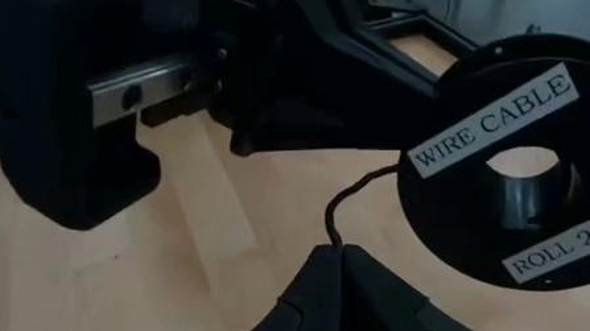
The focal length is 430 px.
From the camera, point (209, 74) is more distant than point (54, 87) by 2 inches.
The segment joining point (54, 87) and point (316, 228) has a length of 10 inches.
Measured point to point, point (209, 74) and point (277, 41) are 1 inch apart.
Comparing point (316, 228) and point (173, 115), the smaller distance from the camera belongs to point (173, 115).
Of point (491, 269) and point (403, 226), the one in front from the camera's view is point (491, 269).
The picture puts point (277, 41) at a depth of 5 inches.
